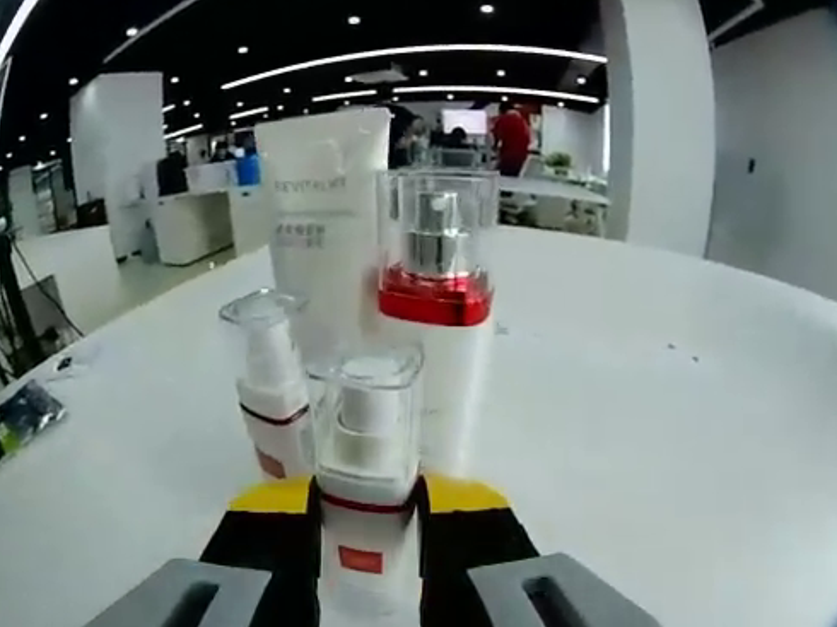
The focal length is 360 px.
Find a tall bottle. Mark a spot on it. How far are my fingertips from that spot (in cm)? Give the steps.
Where the fingertips would meet: pixel (397, 467), depth ≈ 12.8 cm
Tall bottle: pixel (438, 224), depth ≈ 11.1 cm
Forward = object depth - fingertip depth = 11.1 - 12.8 = -1.7 cm
Right of the fingertips ≈ 1.1 cm
Down from the fingertips ≈ -8.6 cm
Total distance = √(forward² + right² + down²) = √((-1.7)² + 1.1² + (-8.6)²) = 8.8 cm
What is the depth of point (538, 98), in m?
4.371
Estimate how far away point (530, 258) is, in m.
0.586
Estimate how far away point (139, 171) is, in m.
3.327
